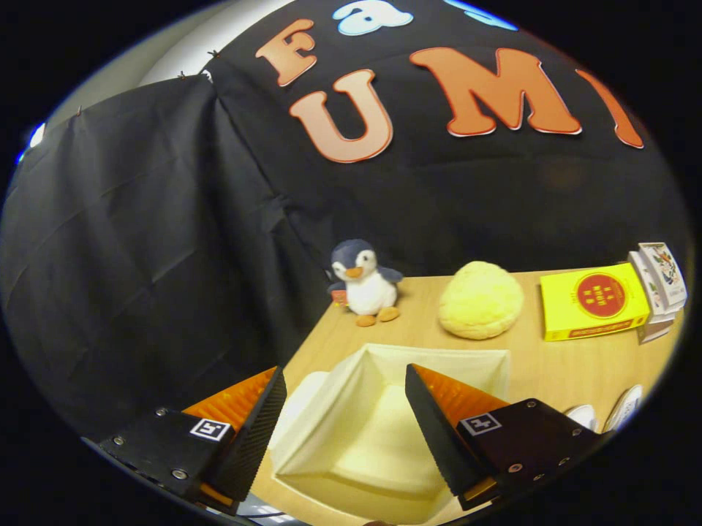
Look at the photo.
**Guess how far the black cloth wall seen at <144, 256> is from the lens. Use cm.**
about 53.1 centimeters

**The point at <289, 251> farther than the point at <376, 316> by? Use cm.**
about 31.8 centimeters

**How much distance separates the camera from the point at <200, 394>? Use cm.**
about 59.0 centimeters

